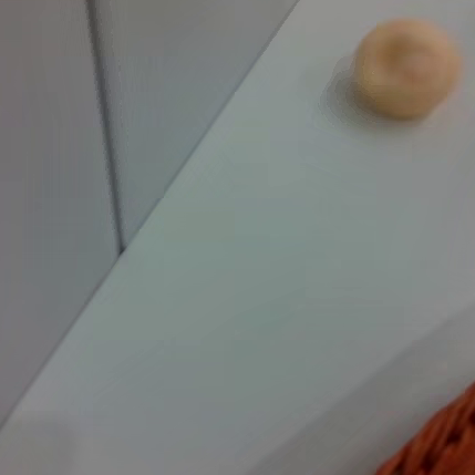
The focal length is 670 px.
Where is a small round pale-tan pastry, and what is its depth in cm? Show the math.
Location: (408, 66)
Edge pixels: (369, 32), (440, 103)
Size in the image = √((440 − 369)² + (103 − 32)²) = 100 px
Physical size ≈ 6.3 cm
Distance from the camera = focal length × physical size ÷ size in the image = 670 × 6.3 ÷ 100 = 42.2 cm
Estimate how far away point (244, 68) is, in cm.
44.0
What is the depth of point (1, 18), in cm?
18.7
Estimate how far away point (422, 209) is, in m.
0.395
